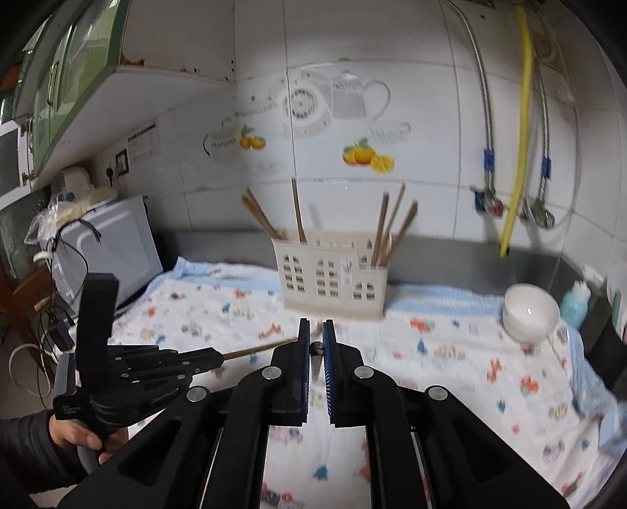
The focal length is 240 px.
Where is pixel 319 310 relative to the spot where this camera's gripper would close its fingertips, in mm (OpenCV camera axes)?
(11, 44, 308)

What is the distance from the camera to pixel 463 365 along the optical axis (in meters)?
0.29

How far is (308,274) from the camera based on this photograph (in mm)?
409

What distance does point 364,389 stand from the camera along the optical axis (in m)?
0.07

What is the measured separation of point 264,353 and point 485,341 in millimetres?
378

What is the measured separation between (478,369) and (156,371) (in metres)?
0.41

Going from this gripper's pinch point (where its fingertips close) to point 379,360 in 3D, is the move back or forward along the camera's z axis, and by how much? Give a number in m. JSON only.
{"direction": "forward", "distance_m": 0.205}

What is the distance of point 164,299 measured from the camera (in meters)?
0.51

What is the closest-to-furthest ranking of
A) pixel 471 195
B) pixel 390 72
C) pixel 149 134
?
1. pixel 390 72
2. pixel 471 195
3. pixel 149 134

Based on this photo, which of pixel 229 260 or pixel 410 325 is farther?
pixel 229 260

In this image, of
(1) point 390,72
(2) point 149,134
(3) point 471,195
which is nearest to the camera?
(1) point 390,72

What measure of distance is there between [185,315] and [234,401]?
1.548 ft

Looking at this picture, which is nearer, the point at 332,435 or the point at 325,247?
the point at 332,435

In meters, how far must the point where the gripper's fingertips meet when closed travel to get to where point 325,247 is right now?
0.25

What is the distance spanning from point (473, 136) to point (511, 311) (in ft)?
1.08

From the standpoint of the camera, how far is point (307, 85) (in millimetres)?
377

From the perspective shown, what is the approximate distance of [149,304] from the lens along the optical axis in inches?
19.56

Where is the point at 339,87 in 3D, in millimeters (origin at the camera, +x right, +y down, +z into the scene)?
(50, -342, 366)

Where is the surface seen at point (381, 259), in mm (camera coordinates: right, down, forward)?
(105, -11, 360)

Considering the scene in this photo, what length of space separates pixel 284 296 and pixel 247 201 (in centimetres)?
19.8

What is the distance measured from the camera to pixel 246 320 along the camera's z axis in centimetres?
44.2

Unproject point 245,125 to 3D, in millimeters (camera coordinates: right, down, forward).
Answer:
(-147, -308, 448)

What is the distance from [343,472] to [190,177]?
68.1cm

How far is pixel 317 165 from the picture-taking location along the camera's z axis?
456mm

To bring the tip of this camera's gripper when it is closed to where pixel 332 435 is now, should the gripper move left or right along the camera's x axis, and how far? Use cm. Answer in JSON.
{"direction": "right", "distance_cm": 2.2}

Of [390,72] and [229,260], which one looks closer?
[390,72]

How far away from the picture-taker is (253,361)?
1.154 feet
